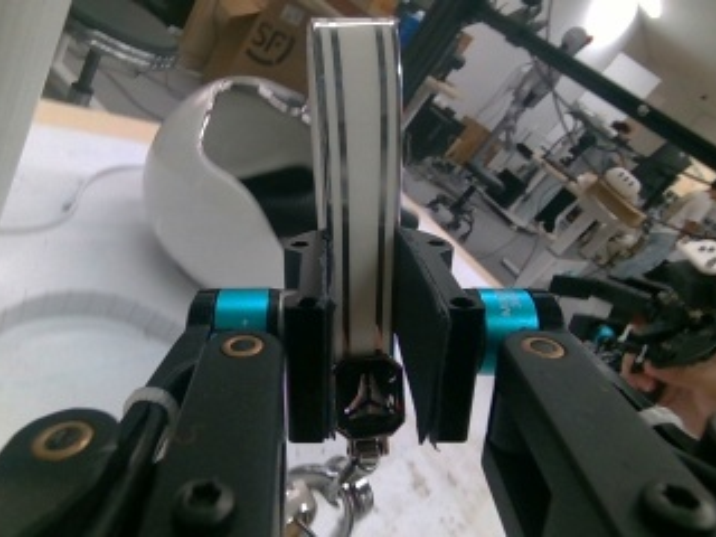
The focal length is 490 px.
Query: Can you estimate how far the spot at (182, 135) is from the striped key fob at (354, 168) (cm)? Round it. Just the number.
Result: 14
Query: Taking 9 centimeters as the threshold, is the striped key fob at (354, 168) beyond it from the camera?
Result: Yep
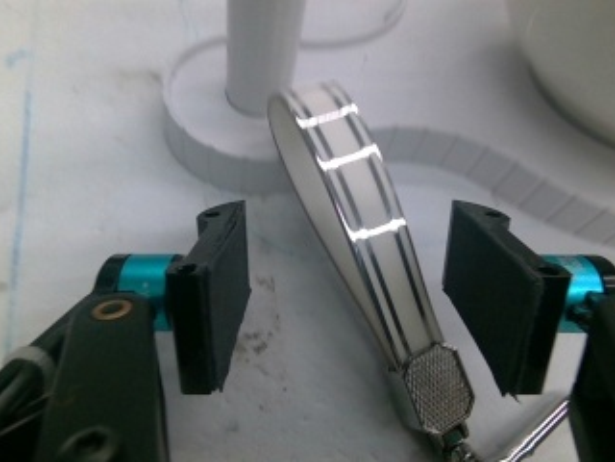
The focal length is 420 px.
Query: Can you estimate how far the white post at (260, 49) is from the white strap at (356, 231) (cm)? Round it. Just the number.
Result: 6
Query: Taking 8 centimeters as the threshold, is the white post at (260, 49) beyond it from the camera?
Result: Yep
